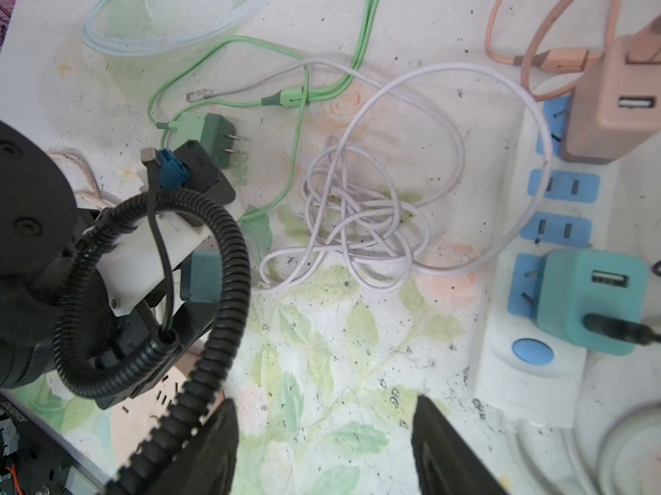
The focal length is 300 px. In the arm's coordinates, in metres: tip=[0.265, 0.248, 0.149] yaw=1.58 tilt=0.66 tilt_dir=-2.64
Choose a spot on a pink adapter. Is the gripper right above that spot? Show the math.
Pink adapter: pixel (619, 98)
Going straight down, the gripper lands at: (385, 334)
Offset right in the picture ≈ 0.114 m
Offset up in the picture ≈ 0.113 m
Picture right, in the arm's axes = (cos(yaw), sin(yaw)) = (cos(1.58), sin(1.58)) = (-0.009, 1.000)
Picture up, in the arm's axes = (-sin(yaw), cos(yaw)) = (-1.000, -0.009)
Move = offset right × picture right + offset up × picture up = 0.114 × (-0.009, 1.000) + 0.113 × (-1.000, -0.009) = (-0.114, 0.113) m
New position = tip + move = (0.265, 0.248) + (-0.114, 0.113) = (0.151, 0.361) m
Distance to move = √((-0.114)² + 0.113²) = 0.161 m
Lined up (within 0.02 m)? 0.161 ≥ 0.02, so no
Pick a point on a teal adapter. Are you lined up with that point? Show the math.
Teal adapter: pixel (587, 298)
Going straight down, the gripper lands at: (385, 334)
Offset right in the picture ≈ 0.096 m
Offset up in the picture ≈ 0.032 m
Picture right, in the arm's axes = (cos(yaw), sin(yaw)) = (cos(1.58), sin(1.58)) = (-0.009, 1.000)
Picture up, in the arm's axes = (-sin(yaw), cos(yaw)) = (-1.000, -0.009)
Move = offset right × picture right + offset up × picture up = 0.096 × (-0.009, 1.000) + 0.032 × (-1.000, -0.009) = (-0.033, 0.096) m
New position = tip + move = (0.265, 0.248) + (-0.033, 0.096) = (0.232, 0.344) m
Distance to move = √((-0.033)² + 0.096²) = 0.102 m
Lined up (within 0.02 m)? 0.102 ≥ 0.02, so no
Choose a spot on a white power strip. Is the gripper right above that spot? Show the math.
White power strip: pixel (503, 377)
Going straight down, the gripper lands at: (385, 334)
Offset right in the picture ≈ 0.071 m
Offset up in the picture ≈ -0.014 m
Picture right, in the arm's axes = (cos(yaw), sin(yaw)) = (cos(1.58), sin(1.58)) = (-0.009, 1.000)
Picture up, in the arm's axes = (-sin(yaw), cos(yaw)) = (-1.000, -0.009)
Move = offset right × picture right + offset up × picture up = 0.071 × (-0.009, 1.000) + (-0.014) × (-1.000, -0.009) = (0.013, 0.071) m
New position = tip + move = (0.265, 0.248) + (0.013, 0.071) = (0.278, 0.319) m
Distance to move = √(0.013² + 0.071²) = 0.072 m
Lined up (within 0.02 m)? 0.072 ≥ 0.02, so no
